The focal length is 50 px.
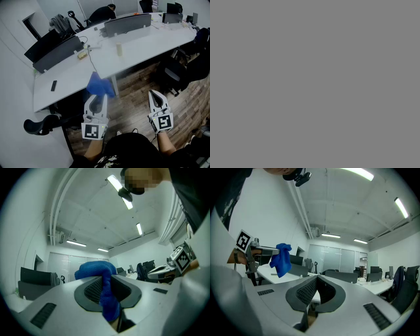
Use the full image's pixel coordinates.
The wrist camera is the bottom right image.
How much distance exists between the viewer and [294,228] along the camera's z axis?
180.0 cm

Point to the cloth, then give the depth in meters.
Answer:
[281,259], 0.195 meters

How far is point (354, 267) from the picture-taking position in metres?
3.04

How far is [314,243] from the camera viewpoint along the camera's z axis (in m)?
3.53

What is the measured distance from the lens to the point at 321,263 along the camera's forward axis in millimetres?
3237

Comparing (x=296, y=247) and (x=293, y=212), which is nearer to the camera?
(x=293, y=212)

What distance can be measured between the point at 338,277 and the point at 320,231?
11.354 ft

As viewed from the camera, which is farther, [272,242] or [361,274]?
[361,274]

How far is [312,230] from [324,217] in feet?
3.36

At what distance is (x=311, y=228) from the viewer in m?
2.88

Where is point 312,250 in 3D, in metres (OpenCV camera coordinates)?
(-0.369, -0.068, 3.439)

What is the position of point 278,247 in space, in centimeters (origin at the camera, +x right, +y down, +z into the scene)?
(-18.7, -2.2, 20.0)

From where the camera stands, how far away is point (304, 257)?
333.4 centimetres

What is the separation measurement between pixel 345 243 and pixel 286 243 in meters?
3.72

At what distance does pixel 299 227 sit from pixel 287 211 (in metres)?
1.00

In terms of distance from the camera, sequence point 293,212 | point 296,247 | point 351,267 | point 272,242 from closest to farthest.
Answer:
point 272,242
point 293,212
point 296,247
point 351,267

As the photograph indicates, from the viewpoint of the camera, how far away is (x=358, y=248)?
3.27m

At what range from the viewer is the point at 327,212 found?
2072mm
